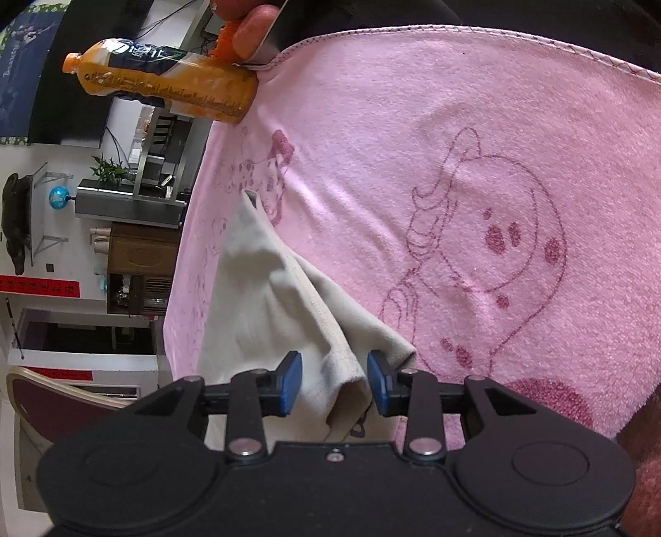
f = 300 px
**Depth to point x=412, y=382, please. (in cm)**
Seen from the camera, point x=412, y=382 lies at a depth of 9 cm.

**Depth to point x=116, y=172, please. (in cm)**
Seen from the camera, point x=116, y=172 lies at a depth of 176 cm.

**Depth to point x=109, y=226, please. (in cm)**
Seen from the camera, point x=109, y=226 lies at a depth of 190 cm.

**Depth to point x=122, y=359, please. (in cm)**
Seen from the camera, point x=122, y=359 lies at a depth of 297 cm.

